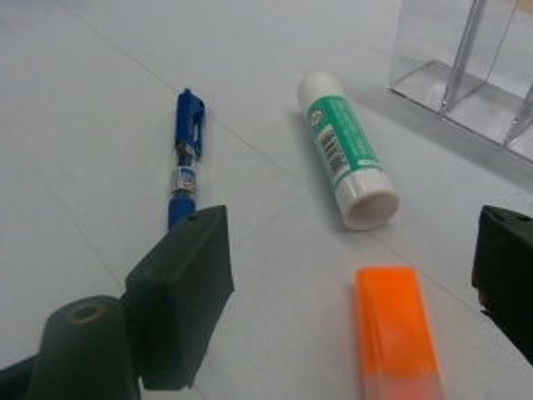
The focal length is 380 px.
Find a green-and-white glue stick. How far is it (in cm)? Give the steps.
Location: (346, 150)
Opposite edges: (321, 159), (367, 141)
Apparent size = sqrt((367 - 321)**2 + (159 - 141)**2) = 49 px
Actual size ~ 2.3 cm
Distance from the camera = focal length * actual size / apparent size = 380 * 2.3 / 49 = 17.8 cm
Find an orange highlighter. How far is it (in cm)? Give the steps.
Location: (397, 337)
Opposite edges: (359, 349), (432, 340)
Apparent size = sqrt((432 - 359)**2 + (349 - 340)**2) = 74 px
Actual size ~ 2.5 cm
Distance from the camera = focal length * actual size / apparent size = 380 * 2.5 / 74 = 12.8 cm
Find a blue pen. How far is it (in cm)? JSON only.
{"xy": [183, 162], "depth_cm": 19.0}
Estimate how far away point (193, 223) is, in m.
0.09
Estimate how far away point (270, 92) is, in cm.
24.8
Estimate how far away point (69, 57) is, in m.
0.27
